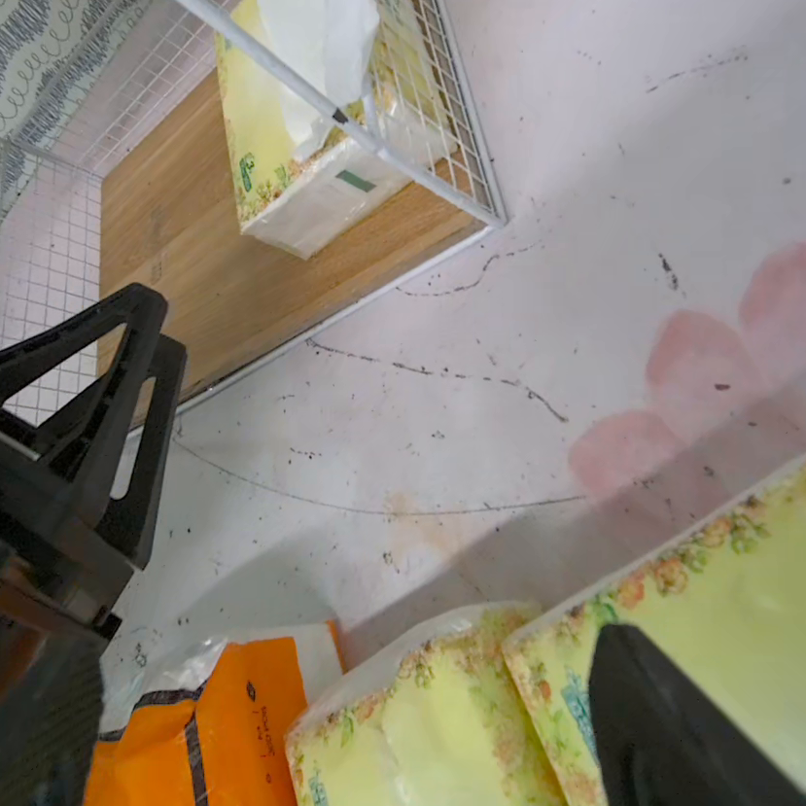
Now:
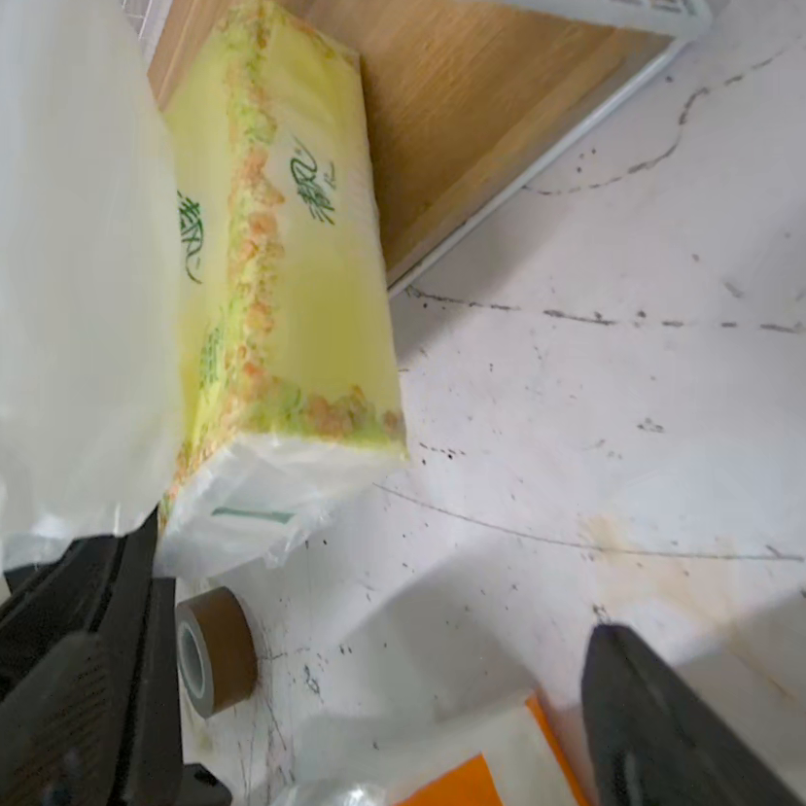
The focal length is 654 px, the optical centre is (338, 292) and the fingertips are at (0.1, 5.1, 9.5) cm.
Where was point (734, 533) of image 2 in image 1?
[469, 497]
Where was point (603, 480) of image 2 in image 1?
[405, 469]
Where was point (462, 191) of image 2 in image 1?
[360, 280]
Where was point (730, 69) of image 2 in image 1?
[510, 248]
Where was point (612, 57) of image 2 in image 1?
[457, 225]
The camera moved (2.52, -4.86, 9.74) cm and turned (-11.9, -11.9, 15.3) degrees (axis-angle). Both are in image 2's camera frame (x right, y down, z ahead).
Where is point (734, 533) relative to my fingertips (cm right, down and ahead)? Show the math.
Match in image 1: (469, 497)
Lens distortion: small
With the camera's turn undone = (469, 497) rotated by (11.9, 11.9, -15.3) degrees = (644, 304)
Disparity in y = 304 - 533 = -229 px
Pixels from centre = 304 - 292 = 12 px
Depth = (focal length * move down - pixels from centre * move ahead) / disparity = (654 * (-4.86) - 12 * 9.74) / (-229) = (-3178.44 - 116.88) / (-229) = -3295.32 / (-229) = 14.4 cm
Right of the camera ≈ 8.7 cm
Down from the camera ≈ 5.0 cm
From the fingertips = (right, down, depth) - fingertips = (8.7, 5.0, 14.4) - (0.1, 5.1, 9.5) = (8.6, -0.1, 4.9) cm
If I closed now, would that point be between the fingertips? no
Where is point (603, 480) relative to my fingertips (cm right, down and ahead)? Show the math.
Match in image 1: (405, 469)
Lens distortion: small
With the camera's turn undone = (405, 469) rotated by (11.9, 11.9, -15.3) degrees = (570, 293)
Disparity in y = 293 - 480 = -187 px
Pixels from centre = 293 - 292 = 1 px
Depth = (focal length * move down - pixels from centre * move ahead) / disparity = (654 * (-4.86) - 1 * 9.74) / (-187) = (-3178.44 - 9.74) / (-187) = -3188.18 / (-187) = 17.0 cm
Right of the camera ≈ 6.9 cm
Down from the camera ≈ 4.6 cm
From the fingertips = (right, down, depth) - fingertips = (6.9, 4.6, 17.0) - (0.1, 5.1, 9.5) = (6.8, -0.5, 7.5) cm
If I closed now, would that point be between the fingertips? no
